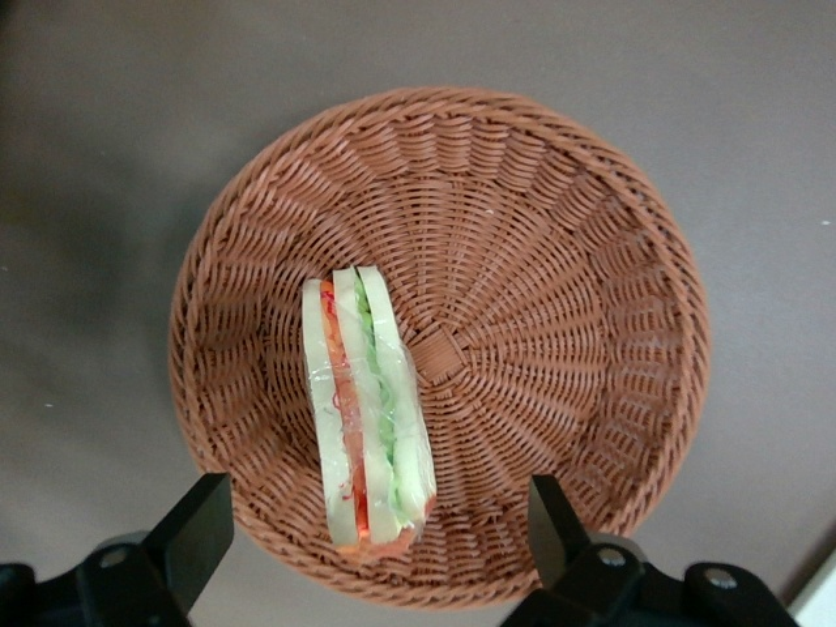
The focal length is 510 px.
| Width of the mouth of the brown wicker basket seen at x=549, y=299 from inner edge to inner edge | 10.8 inches |
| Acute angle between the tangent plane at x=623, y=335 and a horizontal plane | 55° |
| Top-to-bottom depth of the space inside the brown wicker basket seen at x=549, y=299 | 1.7 inches |
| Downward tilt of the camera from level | 81° |
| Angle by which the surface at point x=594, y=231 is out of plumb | 29° |
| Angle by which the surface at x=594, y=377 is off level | 2° |
